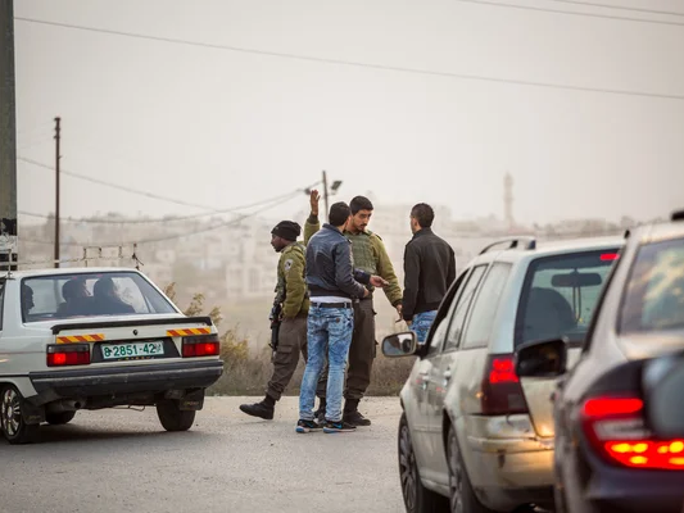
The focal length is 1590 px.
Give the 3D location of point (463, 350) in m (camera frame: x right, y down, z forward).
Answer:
(0.59, 0.45, 7.65)

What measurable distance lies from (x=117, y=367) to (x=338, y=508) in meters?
5.22

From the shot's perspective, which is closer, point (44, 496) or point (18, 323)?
point (44, 496)

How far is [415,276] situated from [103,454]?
3.40m

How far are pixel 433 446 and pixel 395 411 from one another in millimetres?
9173

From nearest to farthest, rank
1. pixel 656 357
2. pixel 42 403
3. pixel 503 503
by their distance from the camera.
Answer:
1. pixel 656 357
2. pixel 503 503
3. pixel 42 403

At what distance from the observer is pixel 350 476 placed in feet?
36.9

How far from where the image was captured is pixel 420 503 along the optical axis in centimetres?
849

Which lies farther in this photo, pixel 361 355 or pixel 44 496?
pixel 361 355

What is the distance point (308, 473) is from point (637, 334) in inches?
281

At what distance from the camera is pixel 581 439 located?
4.36m

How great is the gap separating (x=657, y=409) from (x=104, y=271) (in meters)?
12.2

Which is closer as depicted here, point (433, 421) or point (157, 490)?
point (433, 421)

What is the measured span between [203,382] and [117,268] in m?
1.86

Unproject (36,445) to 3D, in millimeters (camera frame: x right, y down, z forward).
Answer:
(-2777, 1721, 14448)

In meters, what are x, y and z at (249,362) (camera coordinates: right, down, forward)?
(-1.61, 1.85, 27.70)

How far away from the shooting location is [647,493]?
4154 mm

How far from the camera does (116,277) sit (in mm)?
15886

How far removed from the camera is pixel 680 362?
13.1ft

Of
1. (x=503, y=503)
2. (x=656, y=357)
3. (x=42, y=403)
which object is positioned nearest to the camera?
(x=656, y=357)

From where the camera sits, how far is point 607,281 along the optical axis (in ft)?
16.7

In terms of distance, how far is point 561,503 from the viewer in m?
4.85

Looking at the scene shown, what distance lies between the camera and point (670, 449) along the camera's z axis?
4115mm
